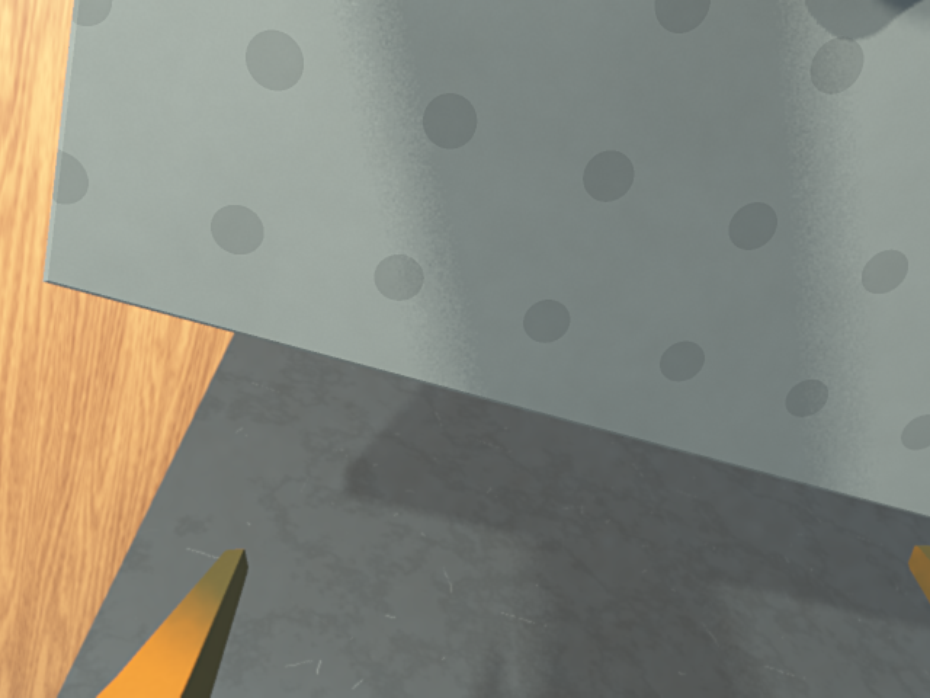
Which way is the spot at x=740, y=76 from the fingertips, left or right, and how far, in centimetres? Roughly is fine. 6 to the right
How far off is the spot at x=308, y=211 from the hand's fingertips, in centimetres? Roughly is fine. 14
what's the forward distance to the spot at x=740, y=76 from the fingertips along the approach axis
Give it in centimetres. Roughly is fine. 14
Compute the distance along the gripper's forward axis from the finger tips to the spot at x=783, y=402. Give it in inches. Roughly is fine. 5
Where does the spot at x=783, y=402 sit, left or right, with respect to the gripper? right
